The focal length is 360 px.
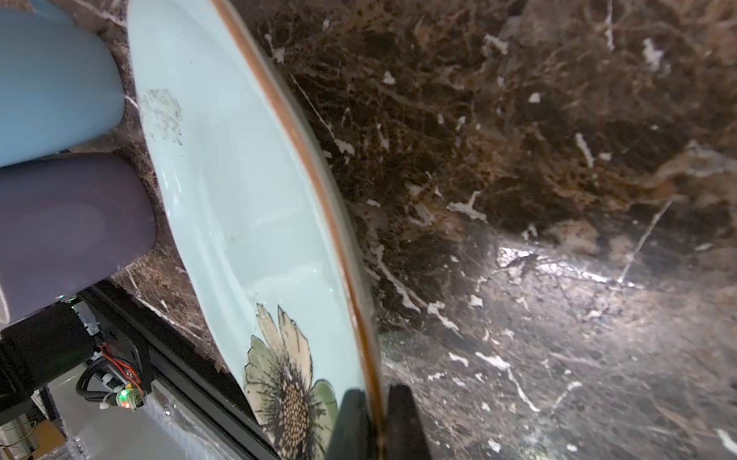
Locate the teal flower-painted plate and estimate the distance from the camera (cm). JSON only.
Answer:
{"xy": [224, 175], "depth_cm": 16.4}

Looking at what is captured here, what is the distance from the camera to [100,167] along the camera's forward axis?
24.2 centimetres

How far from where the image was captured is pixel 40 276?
0.211 m

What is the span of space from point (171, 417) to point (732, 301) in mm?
431

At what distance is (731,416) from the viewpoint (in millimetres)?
109

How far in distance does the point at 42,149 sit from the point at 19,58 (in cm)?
4.7

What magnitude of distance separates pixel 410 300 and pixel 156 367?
0.317 metres

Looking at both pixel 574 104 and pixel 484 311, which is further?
pixel 484 311

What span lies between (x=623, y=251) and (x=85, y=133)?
11.26 inches

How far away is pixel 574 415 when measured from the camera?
0.452 ft

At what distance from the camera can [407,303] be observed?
163mm

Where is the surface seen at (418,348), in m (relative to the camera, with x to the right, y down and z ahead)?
(0.024, 0.051, 0.169)

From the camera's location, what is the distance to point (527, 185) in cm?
11.6

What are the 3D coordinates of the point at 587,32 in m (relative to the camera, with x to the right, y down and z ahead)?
(0.061, -0.052, 0.093)

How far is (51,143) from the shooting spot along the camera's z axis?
0.687 ft

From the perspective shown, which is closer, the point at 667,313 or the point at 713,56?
the point at 713,56

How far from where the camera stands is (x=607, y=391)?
12.7 centimetres

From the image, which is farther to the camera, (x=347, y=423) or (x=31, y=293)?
(x=31, y=293)
